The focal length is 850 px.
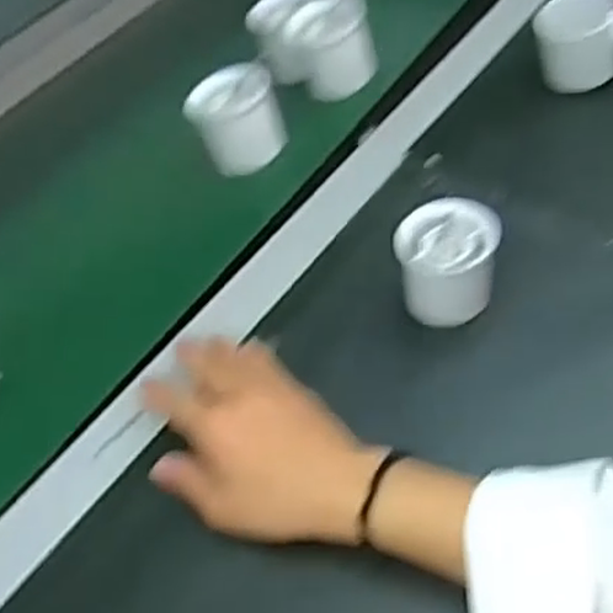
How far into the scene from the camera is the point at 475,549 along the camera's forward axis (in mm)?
376

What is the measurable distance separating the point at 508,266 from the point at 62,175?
0.393 m

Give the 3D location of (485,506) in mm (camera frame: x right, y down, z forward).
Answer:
(83, 92, 385)

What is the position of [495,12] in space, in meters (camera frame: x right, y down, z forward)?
(0.165, -0.255, 0.726)

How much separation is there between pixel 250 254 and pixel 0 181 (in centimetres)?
24.8

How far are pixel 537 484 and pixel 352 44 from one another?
0.386 meters

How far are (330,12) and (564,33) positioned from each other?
7.11 inches

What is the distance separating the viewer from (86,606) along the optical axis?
446mm

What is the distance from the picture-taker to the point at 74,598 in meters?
0.450

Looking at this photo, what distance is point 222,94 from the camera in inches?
24.52

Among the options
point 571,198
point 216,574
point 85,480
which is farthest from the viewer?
point 571,198

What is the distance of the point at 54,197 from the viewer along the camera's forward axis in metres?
0.738

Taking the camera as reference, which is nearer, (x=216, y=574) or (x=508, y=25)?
(x=216, y=574)

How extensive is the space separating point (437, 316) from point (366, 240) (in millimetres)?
90

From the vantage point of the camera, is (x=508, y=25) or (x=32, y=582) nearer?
(x=32, y=582)

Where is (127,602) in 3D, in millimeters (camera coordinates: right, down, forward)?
(-89, 150, 444)

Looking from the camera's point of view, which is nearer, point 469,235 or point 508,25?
point 469,235

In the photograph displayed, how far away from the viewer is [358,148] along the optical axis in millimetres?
650

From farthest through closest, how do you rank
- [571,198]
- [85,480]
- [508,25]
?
[508,25] > [571,198] > [85,480]

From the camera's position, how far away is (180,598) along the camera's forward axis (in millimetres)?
441

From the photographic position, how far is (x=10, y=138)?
730 mm

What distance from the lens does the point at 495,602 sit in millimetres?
366

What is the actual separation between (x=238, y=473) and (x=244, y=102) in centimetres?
29.9
